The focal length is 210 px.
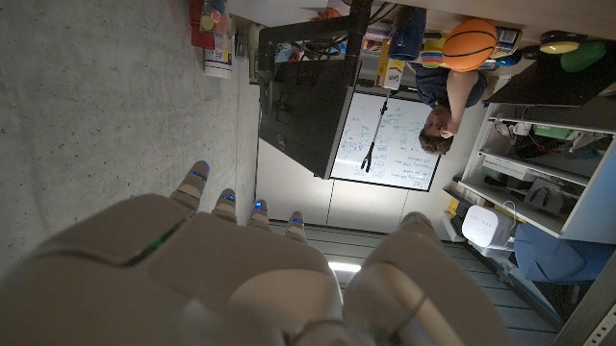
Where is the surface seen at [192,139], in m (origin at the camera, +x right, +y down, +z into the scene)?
(-0.444, -0.141, 0.847)

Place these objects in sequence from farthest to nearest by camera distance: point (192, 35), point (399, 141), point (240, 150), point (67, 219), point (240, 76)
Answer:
point (399, 141), point (240, 150), point (240, 76), point (192, 35), point (67, 219)

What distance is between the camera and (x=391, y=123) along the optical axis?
1.966 meters

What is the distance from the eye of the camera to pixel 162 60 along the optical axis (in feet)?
1.977

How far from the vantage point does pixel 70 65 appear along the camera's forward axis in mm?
365

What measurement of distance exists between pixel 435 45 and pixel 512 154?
2.074 meters

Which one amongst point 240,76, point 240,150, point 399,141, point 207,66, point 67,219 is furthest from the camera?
point 399,141

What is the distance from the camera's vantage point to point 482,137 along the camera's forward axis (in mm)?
2148

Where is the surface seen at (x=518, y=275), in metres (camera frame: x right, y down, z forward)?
(1.999, 0.838, 1.988)

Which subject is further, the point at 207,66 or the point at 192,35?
the point at 207,66

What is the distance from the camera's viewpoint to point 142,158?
0.578 meters

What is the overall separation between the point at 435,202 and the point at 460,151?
1.880ft

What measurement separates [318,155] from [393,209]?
2.031 metres

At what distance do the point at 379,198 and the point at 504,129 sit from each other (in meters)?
1.292

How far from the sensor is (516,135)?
76.18 inches

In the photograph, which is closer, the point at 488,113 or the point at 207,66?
the point at 207,66

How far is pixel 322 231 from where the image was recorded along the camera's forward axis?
97.07 inches

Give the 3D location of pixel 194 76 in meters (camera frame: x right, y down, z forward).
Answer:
(-0.414, -0.358, 0.811)

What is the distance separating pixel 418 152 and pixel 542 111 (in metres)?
0.931

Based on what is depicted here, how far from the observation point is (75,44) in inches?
14.49

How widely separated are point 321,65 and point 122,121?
59.7 cm

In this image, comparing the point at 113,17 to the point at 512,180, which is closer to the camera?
the point at 113,17

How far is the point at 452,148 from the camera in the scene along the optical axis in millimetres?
2281
